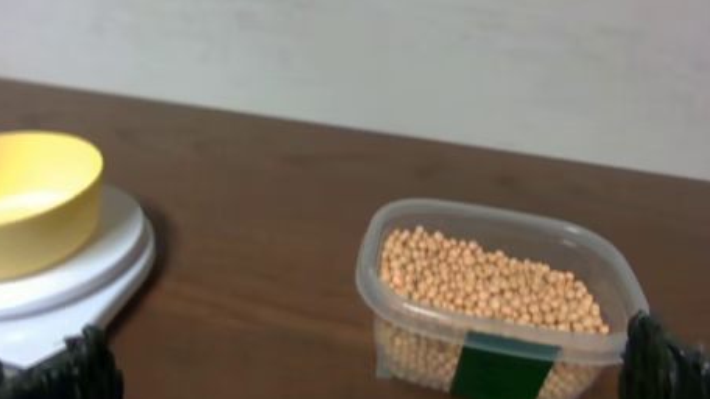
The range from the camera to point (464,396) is 0.287m.
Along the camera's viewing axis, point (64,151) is 0.350m out.
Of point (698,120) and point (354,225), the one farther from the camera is point (698,120).
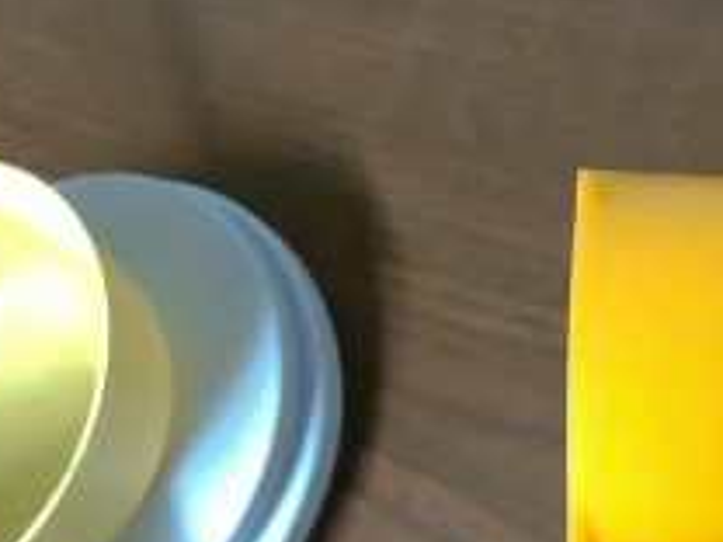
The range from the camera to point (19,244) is 0.336m.
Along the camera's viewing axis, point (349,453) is 0.331m out.
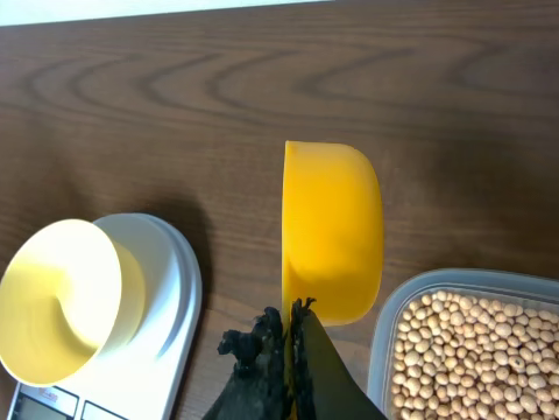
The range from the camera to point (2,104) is 0.501m.
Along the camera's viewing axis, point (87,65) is 0.474m out.
